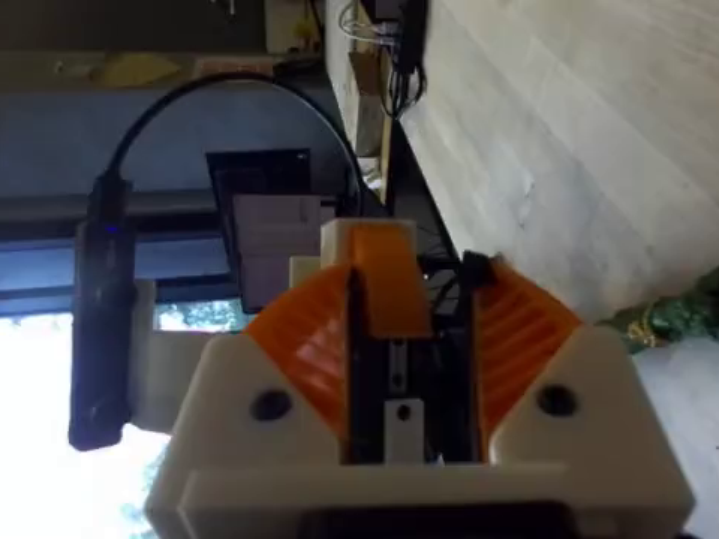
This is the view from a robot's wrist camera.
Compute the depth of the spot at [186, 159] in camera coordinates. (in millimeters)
approx. 3293 millimeters
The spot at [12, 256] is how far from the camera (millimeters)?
approx. 3431 millimeters
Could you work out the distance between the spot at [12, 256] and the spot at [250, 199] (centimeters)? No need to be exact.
approx. 283 centimeters
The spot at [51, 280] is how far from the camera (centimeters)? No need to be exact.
approx. 351 centimeters
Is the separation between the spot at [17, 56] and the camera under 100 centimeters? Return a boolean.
false
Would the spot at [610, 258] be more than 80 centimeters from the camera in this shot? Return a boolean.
false
